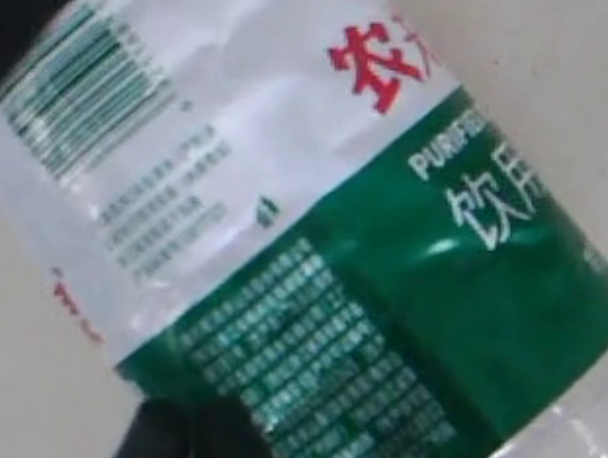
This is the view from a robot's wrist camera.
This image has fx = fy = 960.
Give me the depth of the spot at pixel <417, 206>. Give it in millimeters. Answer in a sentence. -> I'd estimate 122 millimeters.
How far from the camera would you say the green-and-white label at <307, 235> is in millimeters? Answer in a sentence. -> I'd estimate 119 millimeters.
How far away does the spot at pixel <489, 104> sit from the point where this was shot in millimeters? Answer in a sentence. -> The spot at pixel <489, 104> sits about 176 millimeters away.
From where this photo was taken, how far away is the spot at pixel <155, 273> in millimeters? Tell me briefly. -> Close to 119 millimeters.
